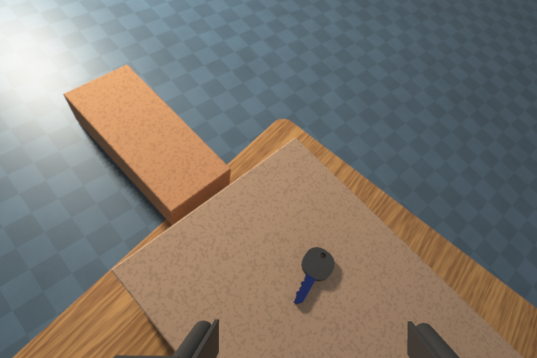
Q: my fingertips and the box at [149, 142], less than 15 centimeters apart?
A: no
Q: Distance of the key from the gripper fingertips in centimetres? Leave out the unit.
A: 9.6
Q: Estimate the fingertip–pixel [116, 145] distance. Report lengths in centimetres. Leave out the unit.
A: 25.2
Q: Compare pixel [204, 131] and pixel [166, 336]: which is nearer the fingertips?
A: pixel [166, 336]
